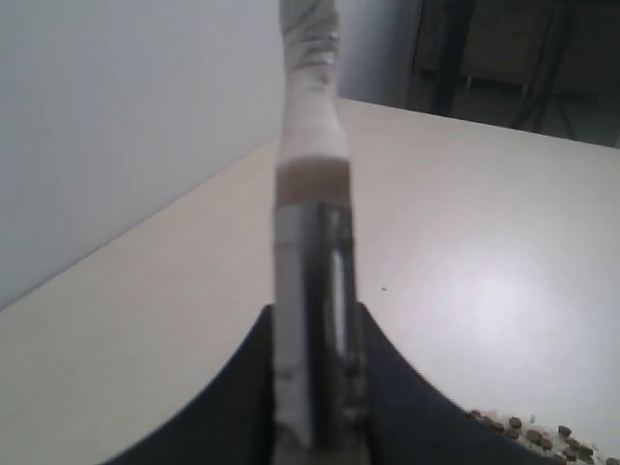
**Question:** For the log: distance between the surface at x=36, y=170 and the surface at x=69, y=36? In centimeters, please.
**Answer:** ~11.5 cm.

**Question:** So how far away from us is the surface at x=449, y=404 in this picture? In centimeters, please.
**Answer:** ~7.3 cm.

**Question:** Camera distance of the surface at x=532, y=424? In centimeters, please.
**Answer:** ~33.5 cm.

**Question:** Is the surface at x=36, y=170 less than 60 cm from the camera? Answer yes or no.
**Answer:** Yes.

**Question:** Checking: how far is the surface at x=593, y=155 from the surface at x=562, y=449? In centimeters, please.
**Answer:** ~65.7 cm.

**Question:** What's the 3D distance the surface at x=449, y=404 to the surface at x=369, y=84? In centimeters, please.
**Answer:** ~123.1 cm.

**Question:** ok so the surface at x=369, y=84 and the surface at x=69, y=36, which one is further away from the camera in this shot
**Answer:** The surface at x=369, y=84.

